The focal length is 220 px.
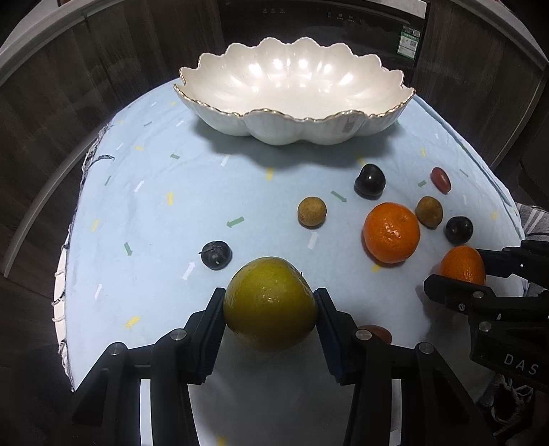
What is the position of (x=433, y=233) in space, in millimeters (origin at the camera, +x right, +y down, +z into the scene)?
(143, 7, 160)

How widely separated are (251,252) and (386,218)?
0.325 feet

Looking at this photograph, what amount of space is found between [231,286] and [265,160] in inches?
5.57

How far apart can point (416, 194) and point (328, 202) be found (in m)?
0.095

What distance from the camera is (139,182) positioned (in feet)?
0.665

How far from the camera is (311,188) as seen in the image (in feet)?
0.621

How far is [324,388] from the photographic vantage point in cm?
10.6

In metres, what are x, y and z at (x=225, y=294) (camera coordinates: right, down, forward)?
(-0.024, 0.035, 0.104)

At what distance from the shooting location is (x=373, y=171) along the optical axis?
0.170 metres

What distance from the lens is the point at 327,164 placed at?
0.668 ft

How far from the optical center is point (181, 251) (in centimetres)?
16.2

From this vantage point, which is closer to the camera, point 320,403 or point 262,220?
point 320,403

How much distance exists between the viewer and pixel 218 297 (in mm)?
104

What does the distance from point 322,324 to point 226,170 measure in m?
0.164

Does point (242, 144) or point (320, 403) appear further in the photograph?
point (242, 144)

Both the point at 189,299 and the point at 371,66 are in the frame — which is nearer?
the point at 189,299

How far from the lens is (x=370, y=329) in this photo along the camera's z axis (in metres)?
0.116

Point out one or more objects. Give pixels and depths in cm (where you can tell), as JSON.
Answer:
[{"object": "blueberry", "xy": [216, 255], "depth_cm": 14.9}, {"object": "yellow-green pear", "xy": [268, 309], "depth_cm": 8.7}, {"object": "bowl", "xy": [294, 112]}, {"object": "pale blue cloth", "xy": [165, 244], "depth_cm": 16.5}]
